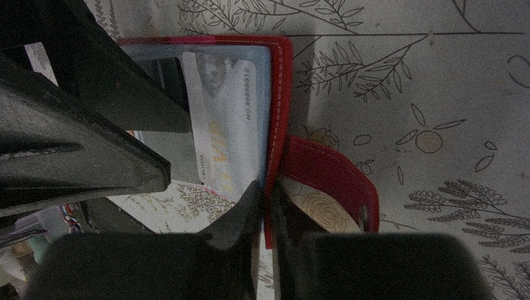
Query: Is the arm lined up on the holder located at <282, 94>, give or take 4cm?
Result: no
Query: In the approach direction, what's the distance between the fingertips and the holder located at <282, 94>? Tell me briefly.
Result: The holder located at <282, 94>: 1.6cm.
